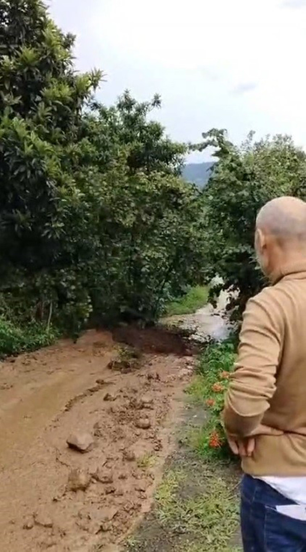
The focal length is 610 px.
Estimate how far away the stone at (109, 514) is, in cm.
391.4
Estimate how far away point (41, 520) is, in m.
3.854
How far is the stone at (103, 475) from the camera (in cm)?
440.2
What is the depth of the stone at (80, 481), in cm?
430.5
